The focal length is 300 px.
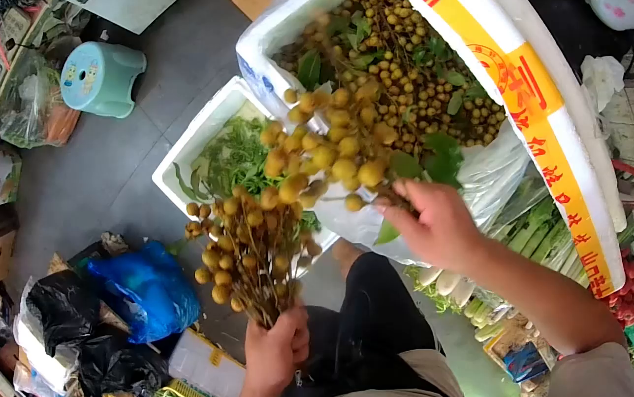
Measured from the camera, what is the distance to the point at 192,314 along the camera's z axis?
49.77 inches

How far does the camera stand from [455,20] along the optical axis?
16.6 cm

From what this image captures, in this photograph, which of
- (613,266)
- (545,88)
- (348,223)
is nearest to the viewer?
(545,88)

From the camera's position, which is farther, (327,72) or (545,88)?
(327,72)

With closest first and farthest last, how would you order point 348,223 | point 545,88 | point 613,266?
point 545,88, point 613,266, point 348,223

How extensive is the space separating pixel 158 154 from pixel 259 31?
93.7 cm

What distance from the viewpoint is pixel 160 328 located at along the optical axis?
3.252 feet

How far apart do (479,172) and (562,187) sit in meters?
0.367

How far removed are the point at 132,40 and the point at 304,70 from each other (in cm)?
99.3

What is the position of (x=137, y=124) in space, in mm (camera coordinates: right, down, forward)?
(-828, -331, 1182)

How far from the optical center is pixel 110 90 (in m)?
0.943

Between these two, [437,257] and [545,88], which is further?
[437,257]

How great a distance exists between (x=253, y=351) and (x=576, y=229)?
1.271 feet

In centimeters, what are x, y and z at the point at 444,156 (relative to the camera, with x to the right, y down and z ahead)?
(18.5, -6.1, 41.1)

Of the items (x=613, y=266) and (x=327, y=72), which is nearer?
(x=613, y=266)

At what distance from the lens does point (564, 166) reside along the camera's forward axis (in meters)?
0.189

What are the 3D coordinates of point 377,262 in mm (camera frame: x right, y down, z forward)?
(150, 162, 738)

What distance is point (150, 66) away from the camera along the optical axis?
1108mm

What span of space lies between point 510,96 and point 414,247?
7.32 inches

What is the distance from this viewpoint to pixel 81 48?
2.787ft

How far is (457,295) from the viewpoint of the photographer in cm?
99.0

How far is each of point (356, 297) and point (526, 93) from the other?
0.615 m

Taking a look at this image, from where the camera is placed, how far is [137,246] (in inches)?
51.01
